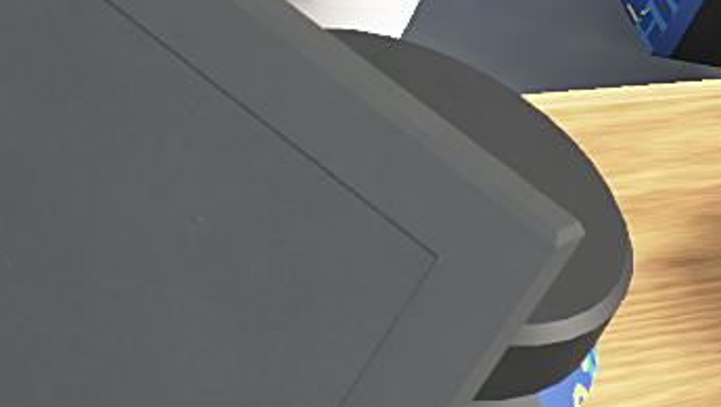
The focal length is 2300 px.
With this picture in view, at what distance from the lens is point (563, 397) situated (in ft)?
1.101

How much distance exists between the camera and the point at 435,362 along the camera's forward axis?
22.2 cm

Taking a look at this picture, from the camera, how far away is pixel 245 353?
0.757ft

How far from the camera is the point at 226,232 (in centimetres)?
22.9

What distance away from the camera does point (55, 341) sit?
9.45 inches

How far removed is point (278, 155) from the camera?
226 millimetres
